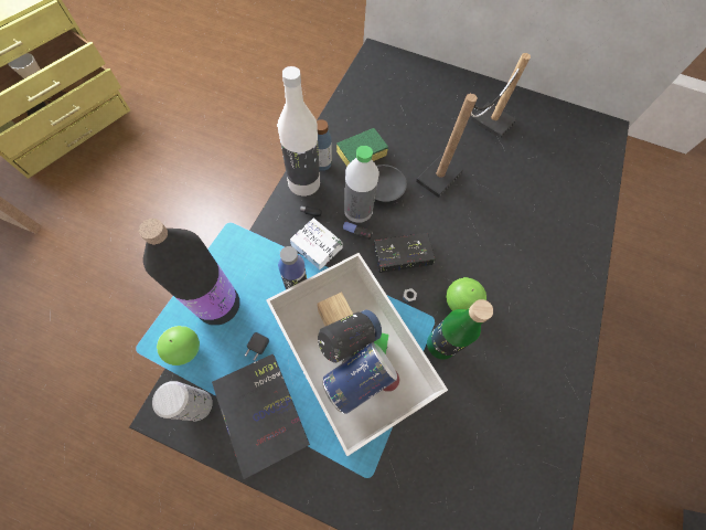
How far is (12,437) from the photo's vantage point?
1.311 m

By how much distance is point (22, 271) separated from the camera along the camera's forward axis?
5.112 feet

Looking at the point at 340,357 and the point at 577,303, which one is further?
the point at 577,303

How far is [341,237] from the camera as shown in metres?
0.850

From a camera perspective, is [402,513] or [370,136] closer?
[402,513]

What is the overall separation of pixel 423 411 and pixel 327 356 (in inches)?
8.72

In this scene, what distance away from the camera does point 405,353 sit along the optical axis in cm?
74.6

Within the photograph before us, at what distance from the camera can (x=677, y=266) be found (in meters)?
1.705

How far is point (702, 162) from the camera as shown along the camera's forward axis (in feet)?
6.436

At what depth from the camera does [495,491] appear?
66.0 centimetres

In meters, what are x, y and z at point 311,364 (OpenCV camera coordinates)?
(-0.079, 0.192, 0.729)

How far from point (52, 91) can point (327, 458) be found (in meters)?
1.732

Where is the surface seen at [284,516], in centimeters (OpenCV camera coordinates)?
(-22.8, 82.9, 125.4)

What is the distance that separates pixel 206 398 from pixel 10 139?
1507mm

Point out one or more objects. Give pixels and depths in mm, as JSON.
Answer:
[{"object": "jar", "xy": [349, 335], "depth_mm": 626}, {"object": "box", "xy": [316, 243], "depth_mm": 805}, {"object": "bottle", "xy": [291, 267], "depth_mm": 675}]

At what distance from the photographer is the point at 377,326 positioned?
66.2 cm

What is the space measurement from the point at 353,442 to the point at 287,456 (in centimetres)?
11.8

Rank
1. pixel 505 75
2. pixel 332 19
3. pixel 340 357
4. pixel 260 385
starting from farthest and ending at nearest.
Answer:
pixel 332 19
pixel 505 75
pixel 260 385
pixel 340 357
